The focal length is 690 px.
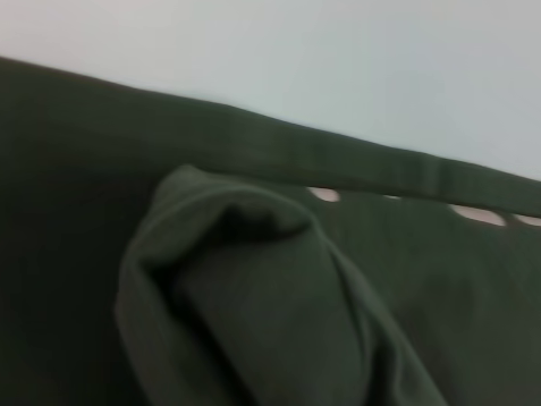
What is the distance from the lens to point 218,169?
0.266 metres

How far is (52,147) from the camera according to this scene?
235 mm

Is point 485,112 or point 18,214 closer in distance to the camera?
point 18,214

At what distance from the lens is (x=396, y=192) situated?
316 mm

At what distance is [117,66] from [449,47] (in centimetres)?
17.0

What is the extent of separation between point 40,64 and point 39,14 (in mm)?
17

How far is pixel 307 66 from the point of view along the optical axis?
0.293 metres

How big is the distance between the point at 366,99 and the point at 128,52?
0.109 m

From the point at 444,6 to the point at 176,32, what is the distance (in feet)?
0.478

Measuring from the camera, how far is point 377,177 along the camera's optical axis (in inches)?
12.15

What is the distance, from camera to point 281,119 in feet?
0.928

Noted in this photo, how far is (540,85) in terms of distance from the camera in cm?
37.3

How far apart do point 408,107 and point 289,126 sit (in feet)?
0.219

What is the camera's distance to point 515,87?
0.361m

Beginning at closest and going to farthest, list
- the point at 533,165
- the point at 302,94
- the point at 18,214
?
the point at 18,214, the point at 302,94, the point at 533,165

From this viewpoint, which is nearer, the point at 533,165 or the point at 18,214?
the point at 18,214

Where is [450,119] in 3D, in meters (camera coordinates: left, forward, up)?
(-0.086, 0.334, 0.040)

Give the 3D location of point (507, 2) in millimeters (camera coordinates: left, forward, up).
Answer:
(-122, 367, 103)

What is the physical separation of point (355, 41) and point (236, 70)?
2.53 inches

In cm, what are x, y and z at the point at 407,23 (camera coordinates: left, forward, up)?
(-6.3, 32.6, 8.3)

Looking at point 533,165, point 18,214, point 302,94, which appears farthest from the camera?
point 533,165

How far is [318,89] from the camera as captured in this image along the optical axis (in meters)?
0.294
